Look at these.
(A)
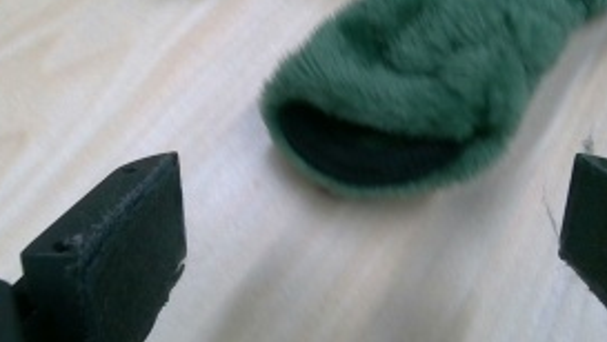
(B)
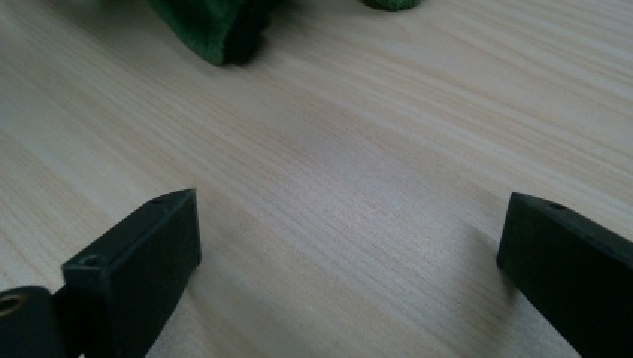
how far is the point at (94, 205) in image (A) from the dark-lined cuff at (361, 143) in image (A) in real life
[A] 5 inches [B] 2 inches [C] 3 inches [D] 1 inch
[C] 3 inches
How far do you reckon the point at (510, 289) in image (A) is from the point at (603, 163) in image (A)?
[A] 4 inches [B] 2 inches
[B] 2 inches
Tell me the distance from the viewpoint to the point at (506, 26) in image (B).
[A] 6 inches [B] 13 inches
[A] 6 inches
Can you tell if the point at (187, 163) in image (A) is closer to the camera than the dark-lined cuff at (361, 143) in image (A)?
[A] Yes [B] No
[B] No
